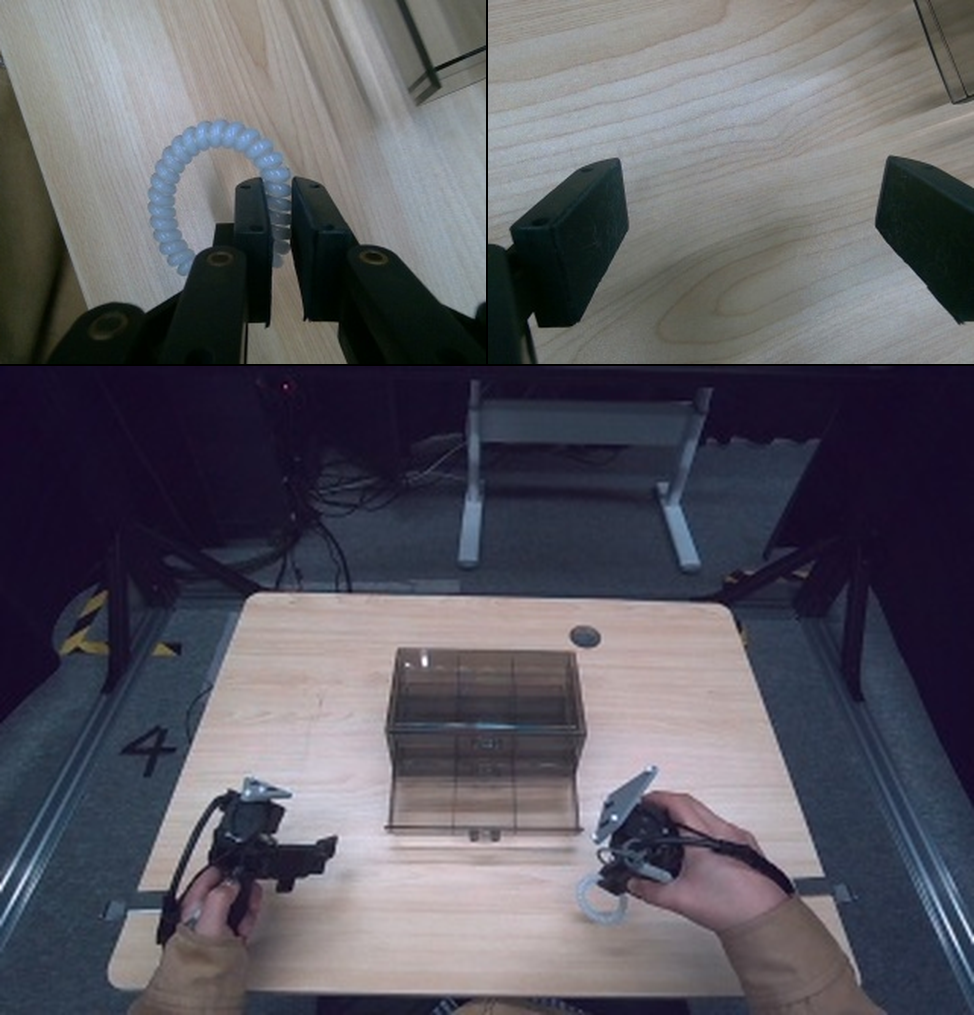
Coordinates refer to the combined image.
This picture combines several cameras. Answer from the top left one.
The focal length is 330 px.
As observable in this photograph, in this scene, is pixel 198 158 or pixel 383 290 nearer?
pixel 383 290

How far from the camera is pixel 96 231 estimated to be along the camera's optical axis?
0.16 m

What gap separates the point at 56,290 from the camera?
19.2 cm

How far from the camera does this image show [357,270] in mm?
64

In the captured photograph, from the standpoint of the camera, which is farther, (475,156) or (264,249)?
(475,156)

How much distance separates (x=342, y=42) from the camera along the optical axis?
0.15 m

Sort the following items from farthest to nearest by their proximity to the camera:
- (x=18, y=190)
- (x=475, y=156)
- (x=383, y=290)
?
1. (x=18, y=190)
2. (x=475, y=156)
3. (x=383, y=290)

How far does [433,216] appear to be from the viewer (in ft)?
0.49

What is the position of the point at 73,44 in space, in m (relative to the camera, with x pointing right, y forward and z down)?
(-0.084, 0.164, -0.068)

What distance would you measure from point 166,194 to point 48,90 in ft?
0.37

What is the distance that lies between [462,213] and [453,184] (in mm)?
14

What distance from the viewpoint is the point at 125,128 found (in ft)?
0.53

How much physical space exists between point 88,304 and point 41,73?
4.56 inches

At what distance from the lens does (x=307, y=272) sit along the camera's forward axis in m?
0.08

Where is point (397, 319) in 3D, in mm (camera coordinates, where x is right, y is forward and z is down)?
(25, 52, 22)

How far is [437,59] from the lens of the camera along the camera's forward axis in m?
0.15

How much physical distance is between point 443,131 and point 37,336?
242 mm

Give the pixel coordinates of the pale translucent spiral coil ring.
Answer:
[222,185]
